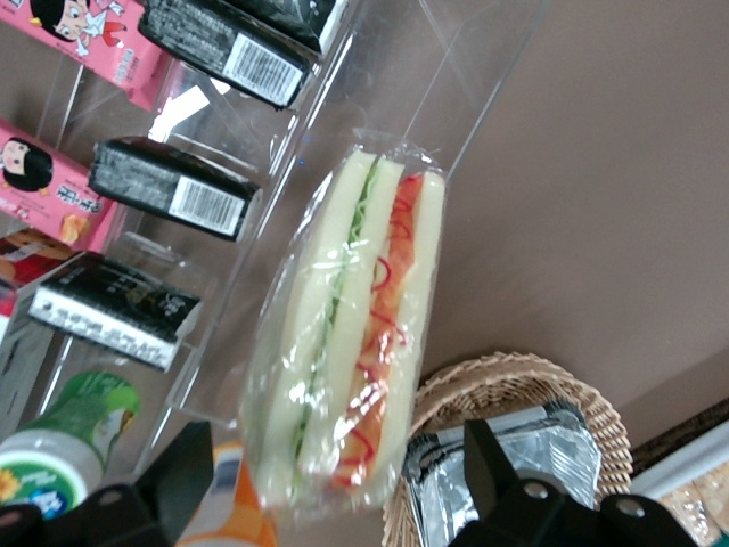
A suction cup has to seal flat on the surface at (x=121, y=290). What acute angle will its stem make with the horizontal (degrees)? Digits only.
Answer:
4
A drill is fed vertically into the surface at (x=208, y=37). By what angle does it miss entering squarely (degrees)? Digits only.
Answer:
0
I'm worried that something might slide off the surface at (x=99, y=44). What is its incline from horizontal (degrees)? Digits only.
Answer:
1
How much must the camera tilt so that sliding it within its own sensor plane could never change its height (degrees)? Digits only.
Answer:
19
